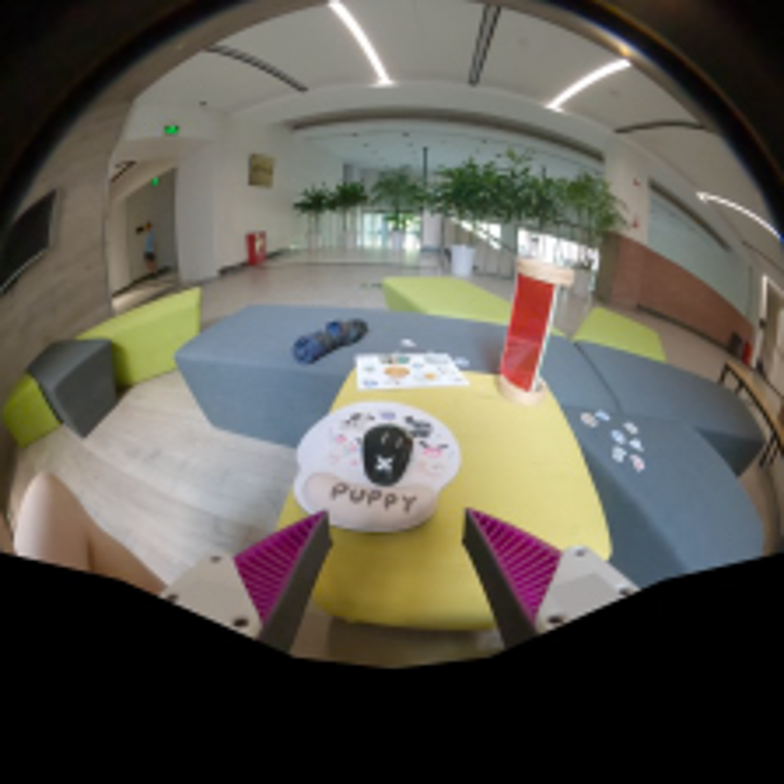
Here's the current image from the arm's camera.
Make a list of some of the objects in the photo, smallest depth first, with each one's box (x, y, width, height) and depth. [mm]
- white puppy mouse pad: [294, 402, 168, 130]; 346 mm
- black computer mouse: [364, 424, 49, 62]; 368 mm
- dark blue rolled cloth: [294, 332, 42, 32]; 721 mm
- green bench: [570, 308, 95, 52]; 1194 mm
- green bench: [382, 276, 129, 50]; 1308 mm
- green potted plant: [427, 158, 84, 118]; 3164 mm
- framed picture: [248, 154, 25, 35]; 4125 mm
- red fire extinguisher box: [245, 231, 21, 35]; 4586 mm
- green potted plant: [371, 168, 53, 80]; 5247 mm
- green potted plant: [329, 182, 39, 66]; 5353 mm
- green potted plant: [294, 186, 38, 62]; 5373 mm

